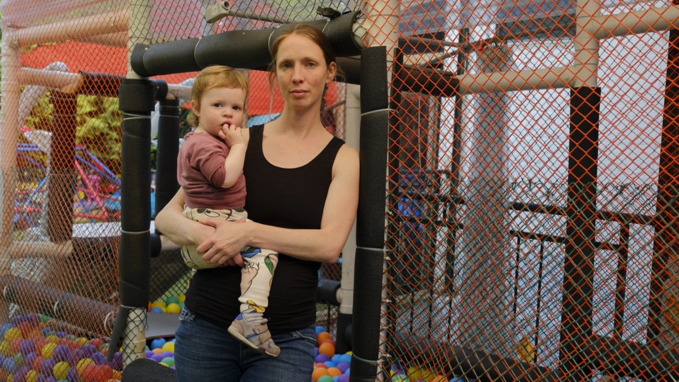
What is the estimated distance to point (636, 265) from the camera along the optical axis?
417cm

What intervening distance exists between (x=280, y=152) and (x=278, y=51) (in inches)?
13.5

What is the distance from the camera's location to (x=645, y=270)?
3752 mm

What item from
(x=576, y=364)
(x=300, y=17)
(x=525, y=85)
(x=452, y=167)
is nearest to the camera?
(x=576, y=364)

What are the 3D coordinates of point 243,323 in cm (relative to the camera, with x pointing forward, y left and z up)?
(177, 29, -40)

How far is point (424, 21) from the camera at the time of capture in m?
3.76

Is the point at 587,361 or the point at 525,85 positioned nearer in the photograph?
the point at 587,361

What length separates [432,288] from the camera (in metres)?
2.37

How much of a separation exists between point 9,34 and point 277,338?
13.8 feet

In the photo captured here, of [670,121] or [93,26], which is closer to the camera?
[670,121]

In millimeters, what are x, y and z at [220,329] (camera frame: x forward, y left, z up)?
(1894, 385, -446)

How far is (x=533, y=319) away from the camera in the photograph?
4996 millimetres

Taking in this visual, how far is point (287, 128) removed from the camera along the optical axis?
1.99 m

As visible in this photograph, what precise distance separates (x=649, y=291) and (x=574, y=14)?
1895mm

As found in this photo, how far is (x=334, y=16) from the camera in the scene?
221 cm

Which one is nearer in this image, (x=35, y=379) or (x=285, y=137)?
(x=285, y=137)

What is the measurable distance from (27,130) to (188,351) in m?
4.11

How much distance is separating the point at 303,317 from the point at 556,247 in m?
2.68

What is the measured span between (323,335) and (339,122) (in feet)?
6.34

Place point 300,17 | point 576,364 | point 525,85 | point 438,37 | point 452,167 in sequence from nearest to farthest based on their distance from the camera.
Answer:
point 576,364 → point 300,17 → point 525,85 → point 438,37 → point 452,167

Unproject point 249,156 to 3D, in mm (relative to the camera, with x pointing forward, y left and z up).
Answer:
(1995, 307, 117)

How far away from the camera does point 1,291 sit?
186 inches

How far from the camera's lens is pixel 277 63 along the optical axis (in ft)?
6.43
